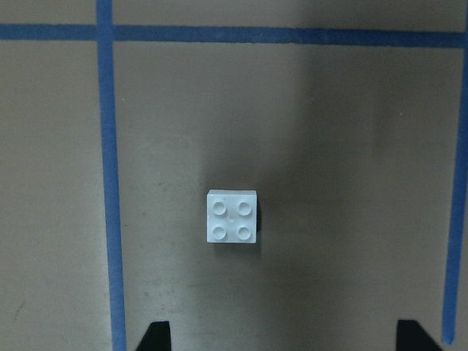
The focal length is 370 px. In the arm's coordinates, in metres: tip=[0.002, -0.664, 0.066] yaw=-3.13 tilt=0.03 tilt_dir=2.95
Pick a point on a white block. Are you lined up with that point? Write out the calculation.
White block: pixel (231, 208)
Going straight down, the gripper lands at: (271, 258)
Offset right in the image: about -0.026 m
Offset up in the image: about 0.038 m
Image right, in the arm's axes = (cos(yaw), sin(yaw)) = (cos(-3.13), sin(-3.13)) = (-1.000, -0.012)
Image up, in the arm's axes = (-sin(yaw), cos(yaw)) = (0.012, -1.000)
Move = offset right * image right + offset up * image up = -0.026 * (-1.000, -0.012) + 0.038 * (0.012, -1.000) = (0.026, -0.038) m
New position = tip + move = (0.002, -0.664) + (0.026, -0.038) = (0.028, -0.702) m
Distance to move = sqrt(0.026^2 + (-0.038)^2) = 0.046 m
Lined up (within 0.02 m)? 0.046 >= 0.02, so no
